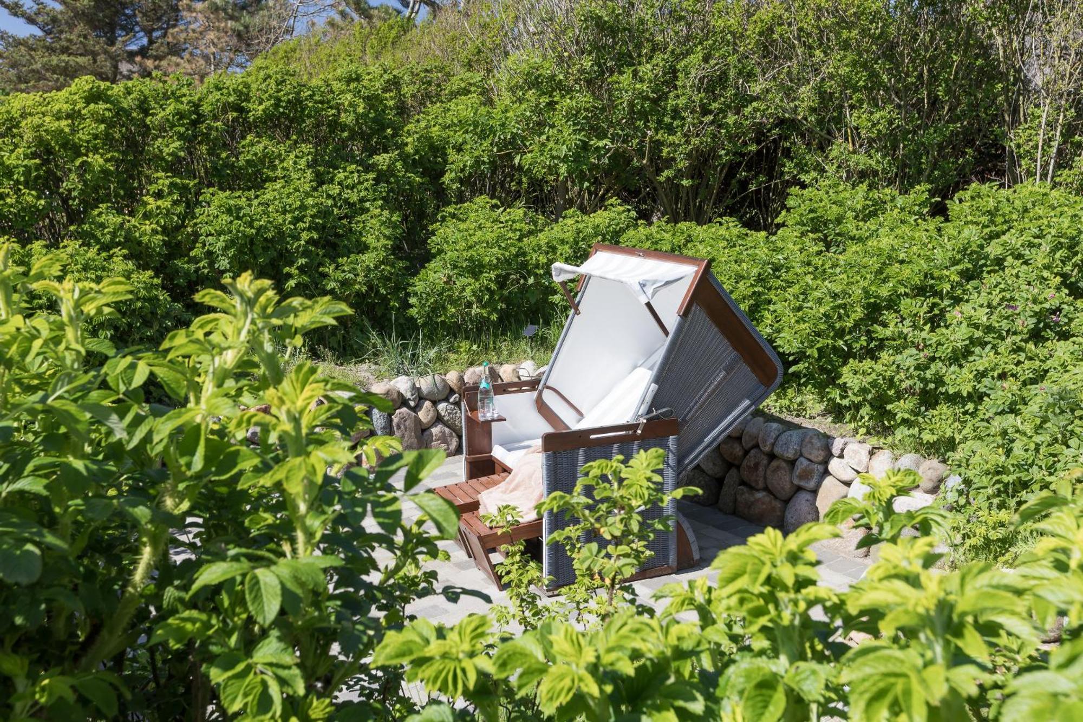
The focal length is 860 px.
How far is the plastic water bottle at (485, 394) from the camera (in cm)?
573.0
